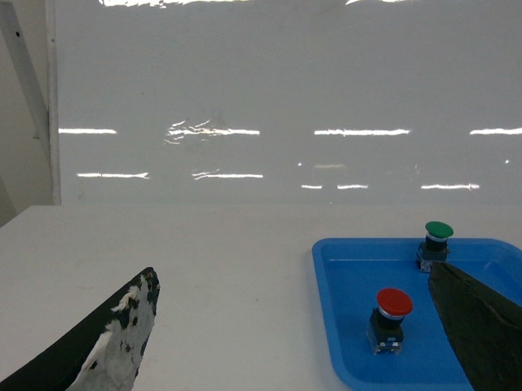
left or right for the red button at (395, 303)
It's right for the red button at (395, 303).
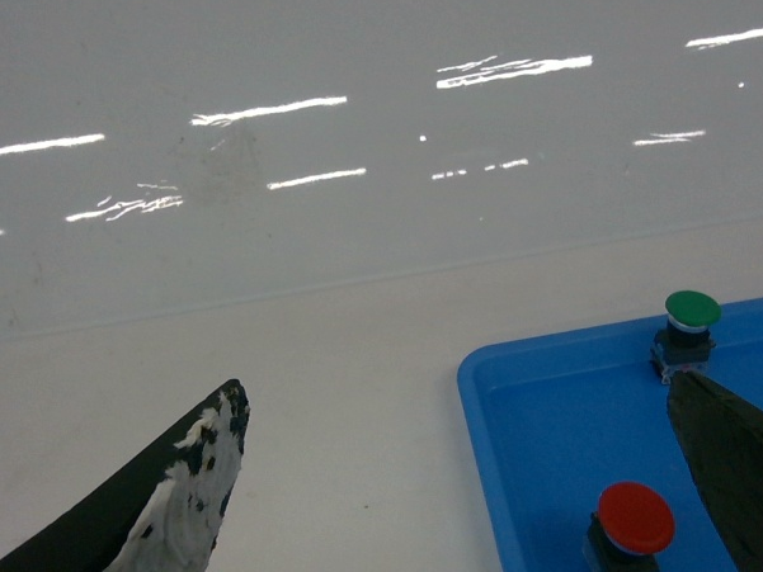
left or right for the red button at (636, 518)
It's right for the red button at (636, 518).
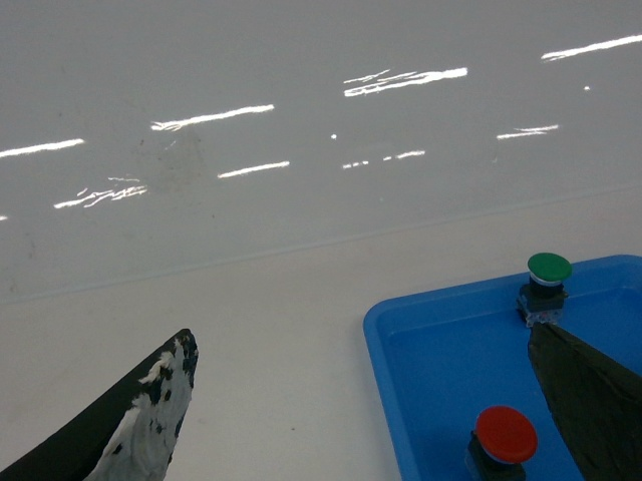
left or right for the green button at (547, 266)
It's right for the green button at (547, 266).
